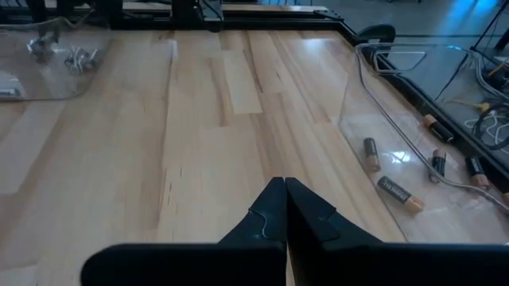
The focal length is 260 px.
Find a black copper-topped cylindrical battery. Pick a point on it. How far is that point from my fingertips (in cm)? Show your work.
Where the fingertips would meet: pixel (281, 188), depth: about 10.9 cm
Black copper-topped cylindrical battery: pixel (370, 145), depth: about 32.1 cm
Ahead = object depth - fingertip depth = 32.1 - 10.9 = 21.2 cm
Right of the fingertips: about 13.1 cm
Down from the fingertips: about -1.7 cm
Straight-line distance = sqrt(ahead^2 + right^2 + down^2) = sqrt(21.2^2 + 13.1^2 + (-1.7)^2) = 25.0 cm
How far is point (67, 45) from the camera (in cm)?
47.0
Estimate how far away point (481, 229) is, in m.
0.261
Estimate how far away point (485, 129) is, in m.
1.689
